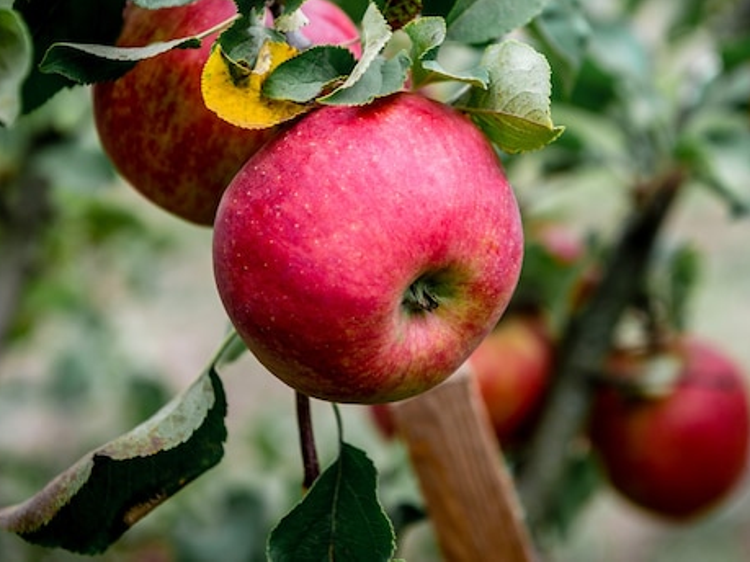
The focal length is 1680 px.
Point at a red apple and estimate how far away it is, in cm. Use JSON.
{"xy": [370, 247], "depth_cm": 39.8}
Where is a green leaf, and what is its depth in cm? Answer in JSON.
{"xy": [126, 474], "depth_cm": 44.4}
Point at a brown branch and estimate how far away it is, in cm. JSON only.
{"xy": [590, 348], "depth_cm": 79.6}
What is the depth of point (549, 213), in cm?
89.3
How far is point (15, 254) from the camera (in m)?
0.823
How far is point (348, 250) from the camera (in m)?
0.397
